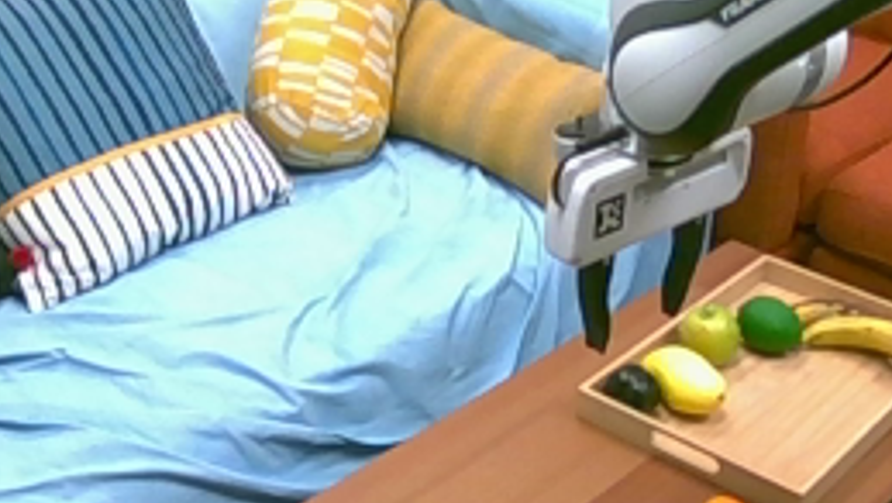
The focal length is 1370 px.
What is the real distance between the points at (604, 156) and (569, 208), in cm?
4.8
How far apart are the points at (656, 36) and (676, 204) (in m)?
0.241
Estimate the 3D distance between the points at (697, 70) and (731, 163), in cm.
26.9
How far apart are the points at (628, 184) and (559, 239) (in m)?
0.068
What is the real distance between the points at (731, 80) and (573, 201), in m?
0.198
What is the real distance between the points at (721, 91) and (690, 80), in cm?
2.1
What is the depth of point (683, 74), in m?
0.854
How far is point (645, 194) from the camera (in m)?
1.055
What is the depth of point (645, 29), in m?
0.867
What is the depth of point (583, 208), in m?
1.014
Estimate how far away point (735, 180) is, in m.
1.123
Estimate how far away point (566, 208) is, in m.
1.018
